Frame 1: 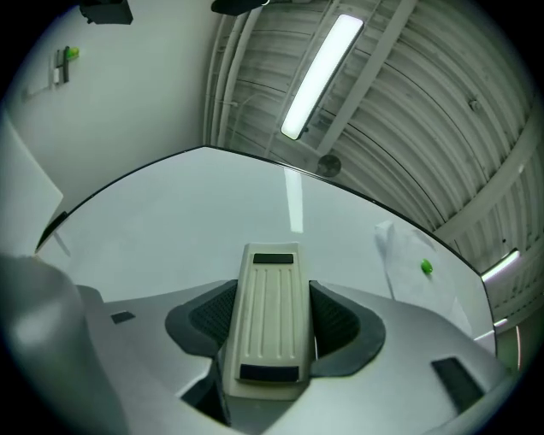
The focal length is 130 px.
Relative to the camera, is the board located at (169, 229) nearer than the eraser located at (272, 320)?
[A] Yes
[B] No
B
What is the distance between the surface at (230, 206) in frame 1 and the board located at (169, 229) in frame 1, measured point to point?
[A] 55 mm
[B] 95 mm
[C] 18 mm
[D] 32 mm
B
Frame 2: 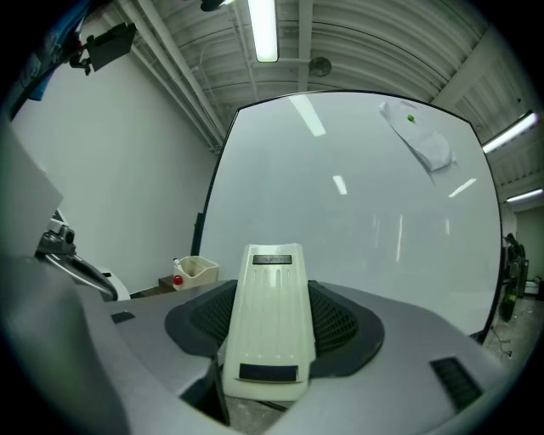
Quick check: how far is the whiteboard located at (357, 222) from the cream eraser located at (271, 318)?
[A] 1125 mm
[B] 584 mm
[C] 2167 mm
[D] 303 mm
D
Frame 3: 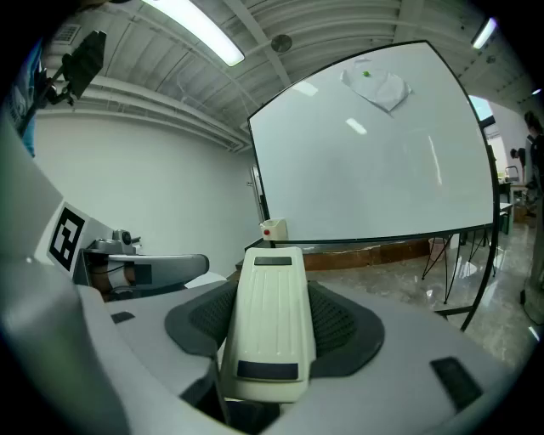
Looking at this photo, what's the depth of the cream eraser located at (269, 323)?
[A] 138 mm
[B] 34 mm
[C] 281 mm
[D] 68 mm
D
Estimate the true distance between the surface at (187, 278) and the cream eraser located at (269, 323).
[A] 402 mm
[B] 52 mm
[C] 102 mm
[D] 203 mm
C
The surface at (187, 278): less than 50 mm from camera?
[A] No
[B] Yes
A
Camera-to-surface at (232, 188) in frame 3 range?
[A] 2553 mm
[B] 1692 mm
A
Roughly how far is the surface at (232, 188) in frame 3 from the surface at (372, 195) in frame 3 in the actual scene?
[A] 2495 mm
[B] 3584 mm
A
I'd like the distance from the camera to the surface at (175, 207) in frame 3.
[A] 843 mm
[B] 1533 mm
B
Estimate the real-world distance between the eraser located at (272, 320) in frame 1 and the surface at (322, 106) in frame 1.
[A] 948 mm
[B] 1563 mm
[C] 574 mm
B
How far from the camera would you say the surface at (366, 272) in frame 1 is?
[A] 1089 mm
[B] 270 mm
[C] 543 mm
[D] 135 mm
D
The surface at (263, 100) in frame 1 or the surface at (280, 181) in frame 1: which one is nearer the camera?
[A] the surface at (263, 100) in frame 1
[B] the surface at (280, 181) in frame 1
B
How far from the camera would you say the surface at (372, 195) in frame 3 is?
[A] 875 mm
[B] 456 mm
B
